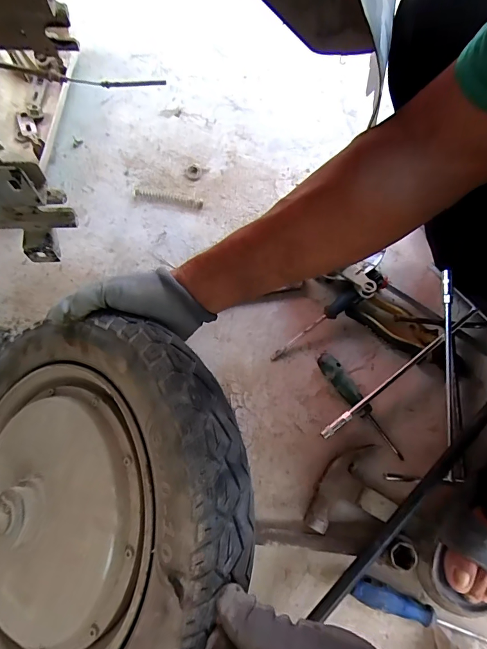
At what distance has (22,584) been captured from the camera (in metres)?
0.314

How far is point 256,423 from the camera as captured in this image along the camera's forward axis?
503 mm

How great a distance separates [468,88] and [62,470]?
409 mm

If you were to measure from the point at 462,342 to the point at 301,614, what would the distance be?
0.420 m

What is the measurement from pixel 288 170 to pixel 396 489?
518mm

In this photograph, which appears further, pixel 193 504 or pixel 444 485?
pixel 444 485

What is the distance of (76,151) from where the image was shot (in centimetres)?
63.1

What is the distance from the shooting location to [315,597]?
1.461 ft

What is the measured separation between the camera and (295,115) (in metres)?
0.668

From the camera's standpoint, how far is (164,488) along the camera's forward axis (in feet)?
0.860

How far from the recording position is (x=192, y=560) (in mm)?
242

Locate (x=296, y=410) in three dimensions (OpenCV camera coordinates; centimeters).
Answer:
(7.3, 12.0, 51.0)

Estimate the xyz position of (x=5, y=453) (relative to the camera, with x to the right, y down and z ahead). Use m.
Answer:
(-0.240, 0.131, 0.372)

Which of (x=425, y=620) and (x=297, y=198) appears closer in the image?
(x=297, y=198)

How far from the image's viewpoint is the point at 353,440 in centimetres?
49.3

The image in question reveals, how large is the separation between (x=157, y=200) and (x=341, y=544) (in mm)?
559

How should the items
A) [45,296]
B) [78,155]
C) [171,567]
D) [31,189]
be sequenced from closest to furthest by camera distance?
[171,567] < [31,189] < [45,296] < [78,155]

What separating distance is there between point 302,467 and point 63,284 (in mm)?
437

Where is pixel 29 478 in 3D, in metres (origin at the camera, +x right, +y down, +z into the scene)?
(-0.192, 0.138, 0.331)

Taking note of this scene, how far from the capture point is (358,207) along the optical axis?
0.971 feet

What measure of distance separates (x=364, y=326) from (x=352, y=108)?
412 millimetres

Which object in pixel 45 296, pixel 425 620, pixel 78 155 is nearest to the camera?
pixel 425 620

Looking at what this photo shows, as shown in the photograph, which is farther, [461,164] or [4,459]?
[4,459]
